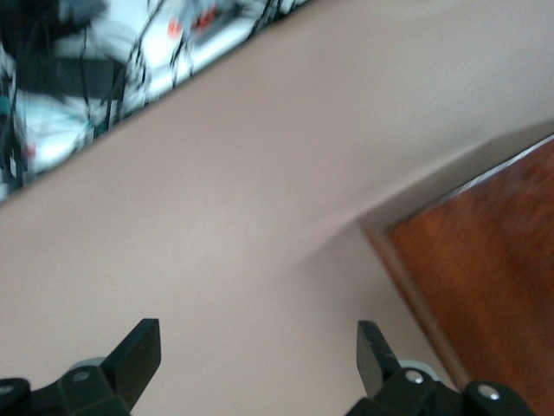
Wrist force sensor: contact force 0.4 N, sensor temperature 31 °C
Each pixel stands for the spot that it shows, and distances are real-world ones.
Operator: If I drew a straight line from the spot at (171, 256) to the spot at (535, 253), how long would it be?
Robot: 53.4 cm
Operator: How much is the distance from the spot at (332, 404) to the spot at (58, 260)?
Robot: 57.3 cm
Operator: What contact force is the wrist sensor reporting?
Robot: The wrist sensor reports a contact force of 0.4 N.
Operator: What is the Euclidean distance between the spot at (240, 372) and the spot seen at (493, 260)?
Robot: 46.1 cm
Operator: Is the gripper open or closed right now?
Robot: The gripper is open, with a wide gap between its two black fingers.
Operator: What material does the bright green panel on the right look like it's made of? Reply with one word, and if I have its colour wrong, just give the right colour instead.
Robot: Brown
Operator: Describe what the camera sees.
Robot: Two black gripper fingers reach in from the bottom of the view over a plain, pale beige surface. A reddish-brown wooden-looking panel with a lighter edge is on the right, and a blurry tangle of dark cables against a bright background fills the top left corner.
